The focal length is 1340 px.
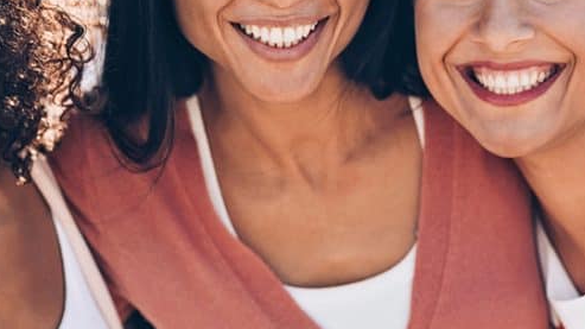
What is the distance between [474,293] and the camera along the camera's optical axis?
2.66 m

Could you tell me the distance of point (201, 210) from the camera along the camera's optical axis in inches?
109

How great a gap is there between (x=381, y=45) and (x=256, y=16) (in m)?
0.33

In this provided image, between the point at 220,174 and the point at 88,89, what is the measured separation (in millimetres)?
345

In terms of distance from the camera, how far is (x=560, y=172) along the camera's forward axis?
2.67 m

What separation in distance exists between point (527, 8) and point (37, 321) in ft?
3.64

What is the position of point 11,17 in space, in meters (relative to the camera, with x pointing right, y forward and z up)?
(-0.56, 2.67, 0.30)

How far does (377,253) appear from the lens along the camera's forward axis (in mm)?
2752

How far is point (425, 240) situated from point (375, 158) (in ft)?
0.82

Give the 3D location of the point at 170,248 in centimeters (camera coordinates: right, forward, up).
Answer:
(-25, 275, -17)

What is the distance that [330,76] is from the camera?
2.87 meters

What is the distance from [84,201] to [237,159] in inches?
13.4

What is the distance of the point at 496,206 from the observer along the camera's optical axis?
9.04ft

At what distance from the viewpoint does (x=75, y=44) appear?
2797 millimetres

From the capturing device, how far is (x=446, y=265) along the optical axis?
268 cm

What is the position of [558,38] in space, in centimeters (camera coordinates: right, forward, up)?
(49, 248, 23)

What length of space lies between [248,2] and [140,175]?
461mm

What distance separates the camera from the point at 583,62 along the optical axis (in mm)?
2503
